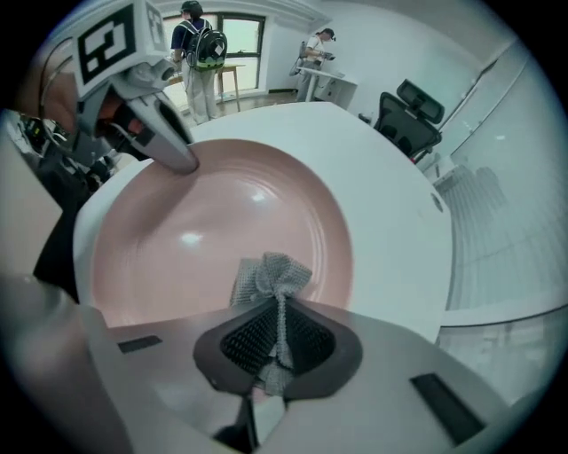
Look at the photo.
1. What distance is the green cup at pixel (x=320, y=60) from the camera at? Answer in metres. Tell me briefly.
I don't see a green cup.
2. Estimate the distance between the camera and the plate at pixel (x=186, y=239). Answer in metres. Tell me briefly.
Its depth is about 0.126 m.
